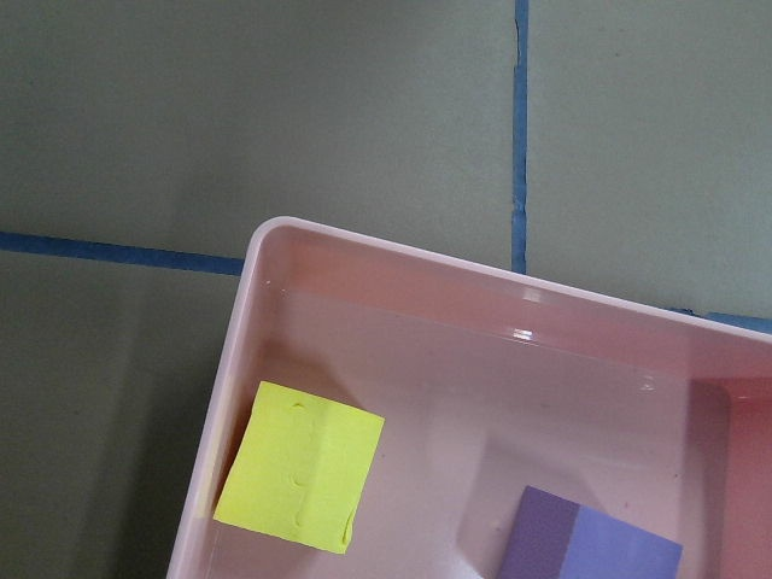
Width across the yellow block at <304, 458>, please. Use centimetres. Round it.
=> 6 cm
